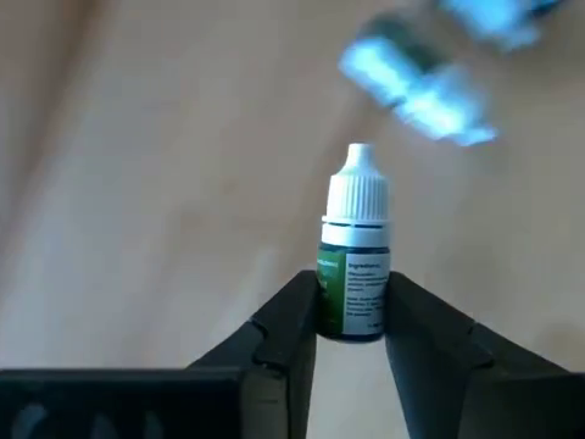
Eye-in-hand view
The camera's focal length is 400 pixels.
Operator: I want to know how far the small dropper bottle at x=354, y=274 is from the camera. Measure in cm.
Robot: About 9.1 centimeters.
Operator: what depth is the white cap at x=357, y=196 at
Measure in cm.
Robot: About 9.2 centimeters.
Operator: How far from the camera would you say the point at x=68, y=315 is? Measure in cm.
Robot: About 14.6 centimeters.
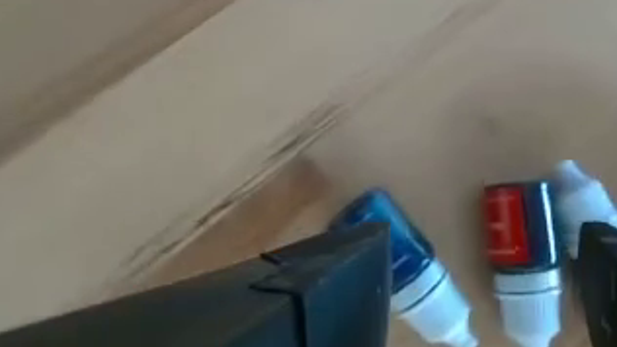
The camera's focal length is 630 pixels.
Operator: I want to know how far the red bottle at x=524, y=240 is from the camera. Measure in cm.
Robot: About 16.0 centimeters.
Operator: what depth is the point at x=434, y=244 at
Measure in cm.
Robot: About 17.5 centimeters.
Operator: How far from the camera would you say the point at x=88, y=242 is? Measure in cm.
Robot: About 17.6 centimeters.
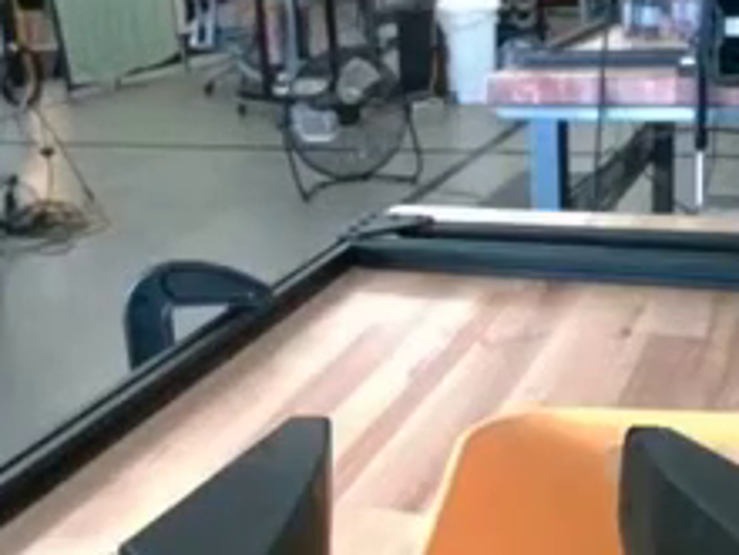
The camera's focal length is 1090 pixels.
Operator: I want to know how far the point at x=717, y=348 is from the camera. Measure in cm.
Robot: About 64.9 centimeters.
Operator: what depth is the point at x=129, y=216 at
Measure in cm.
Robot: About 438.4 centimeters.
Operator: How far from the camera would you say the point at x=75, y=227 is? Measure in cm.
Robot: About 430.7 centimeters.
